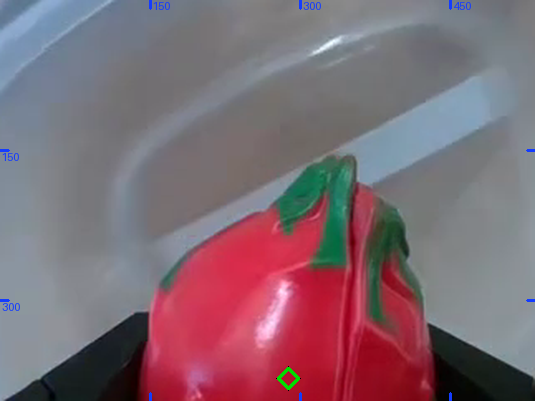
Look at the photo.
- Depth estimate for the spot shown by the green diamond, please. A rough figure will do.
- 3 in.
